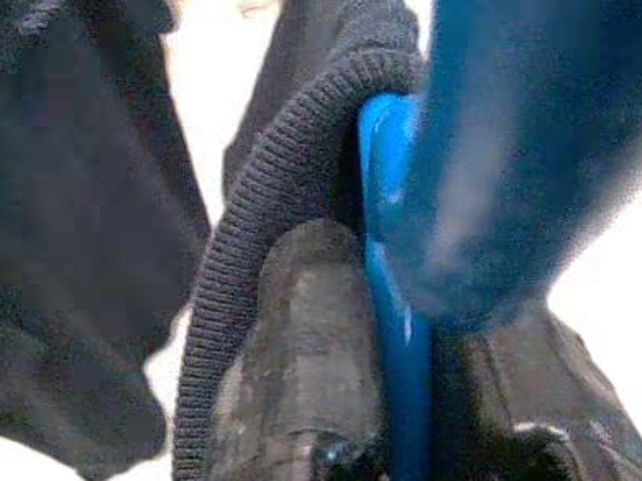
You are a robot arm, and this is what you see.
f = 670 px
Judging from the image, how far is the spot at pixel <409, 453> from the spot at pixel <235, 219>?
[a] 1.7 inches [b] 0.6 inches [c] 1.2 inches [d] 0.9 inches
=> a
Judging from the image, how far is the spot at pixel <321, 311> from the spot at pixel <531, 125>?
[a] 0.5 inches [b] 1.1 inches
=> b
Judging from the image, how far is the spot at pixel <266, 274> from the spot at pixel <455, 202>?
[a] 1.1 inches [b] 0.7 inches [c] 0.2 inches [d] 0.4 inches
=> a
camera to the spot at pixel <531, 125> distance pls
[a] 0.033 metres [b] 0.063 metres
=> b
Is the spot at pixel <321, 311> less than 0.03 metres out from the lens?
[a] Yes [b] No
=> b
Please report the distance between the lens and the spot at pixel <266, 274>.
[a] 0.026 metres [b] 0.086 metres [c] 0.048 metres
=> b
